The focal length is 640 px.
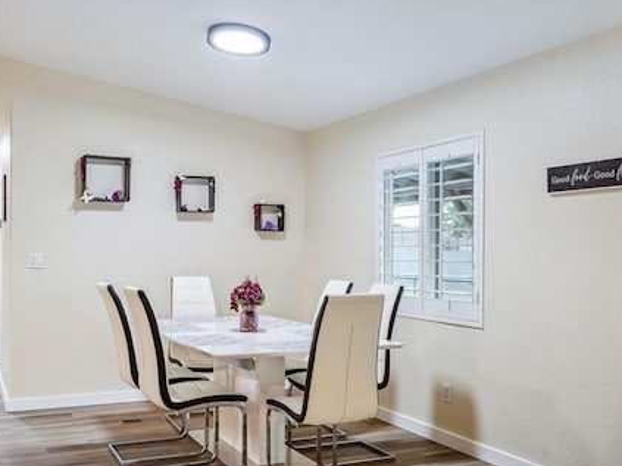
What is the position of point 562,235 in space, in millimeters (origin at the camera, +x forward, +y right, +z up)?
(3411, 1288, -19)

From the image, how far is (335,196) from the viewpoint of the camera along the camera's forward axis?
17.8ft

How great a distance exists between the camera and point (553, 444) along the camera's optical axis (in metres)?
3.39

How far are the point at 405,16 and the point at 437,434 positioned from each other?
8.41ft

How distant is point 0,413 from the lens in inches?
178

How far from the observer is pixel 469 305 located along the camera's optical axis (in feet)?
13.0

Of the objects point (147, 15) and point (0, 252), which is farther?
point (0, 252)

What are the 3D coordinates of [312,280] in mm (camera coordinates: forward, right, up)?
(5741, 9, -424)

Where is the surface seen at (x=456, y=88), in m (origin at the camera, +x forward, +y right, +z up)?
(4.15, 0.91, 0.90)

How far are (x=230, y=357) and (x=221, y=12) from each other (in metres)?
1.89

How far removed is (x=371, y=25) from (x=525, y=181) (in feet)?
3.93

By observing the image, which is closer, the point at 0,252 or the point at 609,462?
the point at 609,462

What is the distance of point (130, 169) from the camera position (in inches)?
199

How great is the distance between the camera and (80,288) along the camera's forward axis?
4.88m

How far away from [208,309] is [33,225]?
148 centimetres

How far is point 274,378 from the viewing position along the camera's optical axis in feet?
11.6

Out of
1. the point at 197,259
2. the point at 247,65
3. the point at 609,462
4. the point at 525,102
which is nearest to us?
the point at 609,462

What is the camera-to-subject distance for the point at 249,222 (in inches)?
222

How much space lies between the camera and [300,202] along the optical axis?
232 inches

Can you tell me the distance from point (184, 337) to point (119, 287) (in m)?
1.75

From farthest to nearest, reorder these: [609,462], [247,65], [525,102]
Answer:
[247,65], [525,102], [609,462]

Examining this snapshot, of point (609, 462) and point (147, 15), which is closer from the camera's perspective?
point (609, 462)

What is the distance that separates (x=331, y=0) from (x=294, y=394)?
2749mm
